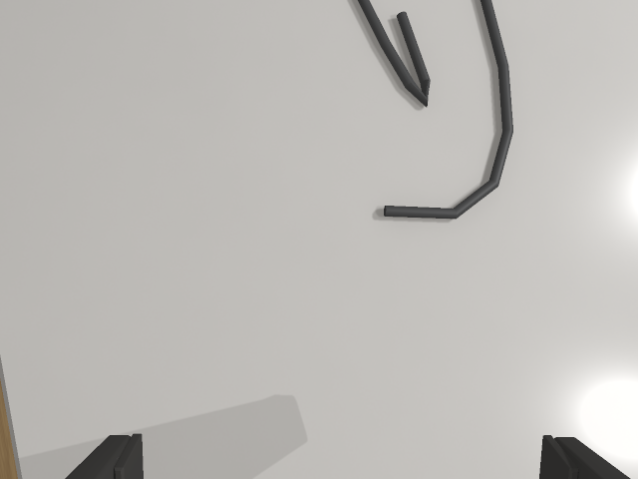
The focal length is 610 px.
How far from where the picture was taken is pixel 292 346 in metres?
0.21

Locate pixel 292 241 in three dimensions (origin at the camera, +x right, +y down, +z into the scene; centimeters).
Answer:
(-0.9, 0.1, 21.7)

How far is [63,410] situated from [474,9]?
0.694 ft

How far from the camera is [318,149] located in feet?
0.74

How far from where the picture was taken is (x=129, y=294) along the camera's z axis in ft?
0.68

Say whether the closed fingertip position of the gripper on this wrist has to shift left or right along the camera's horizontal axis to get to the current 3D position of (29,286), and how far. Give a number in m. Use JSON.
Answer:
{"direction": "left", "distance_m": 0.102}

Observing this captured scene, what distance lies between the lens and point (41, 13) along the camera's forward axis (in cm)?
22.4

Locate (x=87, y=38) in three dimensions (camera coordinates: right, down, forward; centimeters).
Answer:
(-8.5, -7.4, 22.4)

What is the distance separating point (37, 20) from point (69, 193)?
0.221 ft

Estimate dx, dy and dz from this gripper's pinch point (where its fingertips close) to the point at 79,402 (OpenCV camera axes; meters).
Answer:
(-0.083, 0.002, 0.060)

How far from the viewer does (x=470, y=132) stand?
0.23 m

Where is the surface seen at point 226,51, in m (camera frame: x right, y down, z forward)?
(-0.035, -0.070, 0.229)

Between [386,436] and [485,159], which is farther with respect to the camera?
[485,159]

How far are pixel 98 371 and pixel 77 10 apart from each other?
0.432 feet

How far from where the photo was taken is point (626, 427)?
216mm

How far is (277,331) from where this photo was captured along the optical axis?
0.687ft

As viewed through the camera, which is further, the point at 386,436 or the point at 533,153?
the point at 533,153

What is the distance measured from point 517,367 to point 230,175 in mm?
123

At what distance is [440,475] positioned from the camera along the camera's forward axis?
20.5cm

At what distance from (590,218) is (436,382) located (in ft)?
0.28

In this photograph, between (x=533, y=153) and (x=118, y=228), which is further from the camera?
(x=533, y=153)

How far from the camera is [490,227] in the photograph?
0.23 m

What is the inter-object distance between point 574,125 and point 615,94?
0.02 metres

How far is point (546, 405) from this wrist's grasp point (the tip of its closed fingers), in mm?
107
